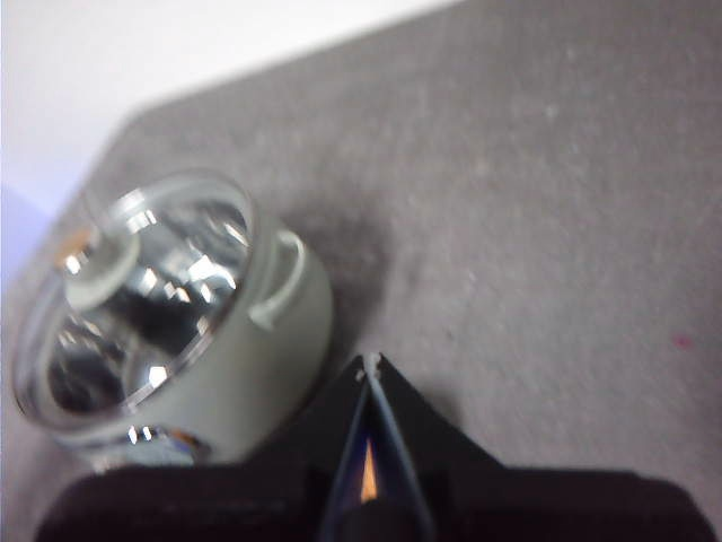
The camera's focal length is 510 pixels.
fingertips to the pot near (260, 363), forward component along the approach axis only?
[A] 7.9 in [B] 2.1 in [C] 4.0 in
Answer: A
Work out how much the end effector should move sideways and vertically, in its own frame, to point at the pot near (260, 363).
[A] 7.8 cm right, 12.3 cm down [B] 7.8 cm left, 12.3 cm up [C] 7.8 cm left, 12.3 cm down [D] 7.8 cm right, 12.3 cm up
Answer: C
